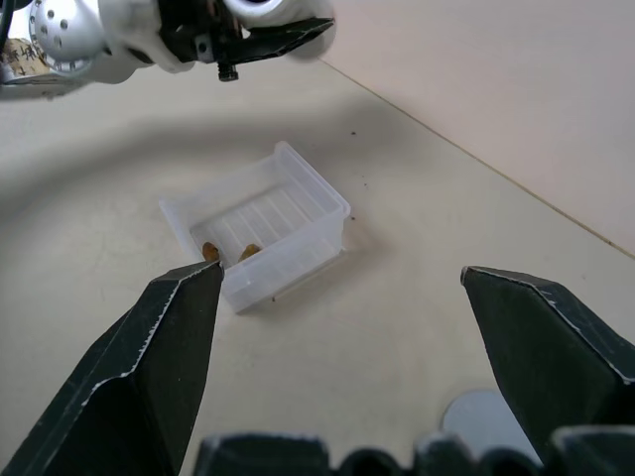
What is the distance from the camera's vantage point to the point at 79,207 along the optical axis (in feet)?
1.055

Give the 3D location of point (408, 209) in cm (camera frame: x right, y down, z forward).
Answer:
(7.0, -2.0, 28.7)

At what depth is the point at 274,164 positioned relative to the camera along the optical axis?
1.072 ft

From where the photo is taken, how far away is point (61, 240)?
300 millimetres

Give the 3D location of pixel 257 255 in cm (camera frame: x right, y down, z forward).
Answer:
(-3.4, 1.1, 24.2)

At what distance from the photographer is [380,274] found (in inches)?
9.98

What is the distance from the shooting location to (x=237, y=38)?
0.258 m

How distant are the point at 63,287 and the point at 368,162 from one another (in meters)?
0.246

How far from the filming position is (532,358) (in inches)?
2.98

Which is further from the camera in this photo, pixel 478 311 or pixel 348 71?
pixel 348 71

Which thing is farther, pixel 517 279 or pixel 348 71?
pixel 348 71

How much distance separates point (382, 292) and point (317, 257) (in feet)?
0.163

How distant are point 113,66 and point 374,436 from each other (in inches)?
11.37

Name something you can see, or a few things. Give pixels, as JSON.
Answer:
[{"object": "grey lid", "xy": [478, 417]}]

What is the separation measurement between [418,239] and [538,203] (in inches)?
3.62

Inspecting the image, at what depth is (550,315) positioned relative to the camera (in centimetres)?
7.0

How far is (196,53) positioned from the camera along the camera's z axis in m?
0.250
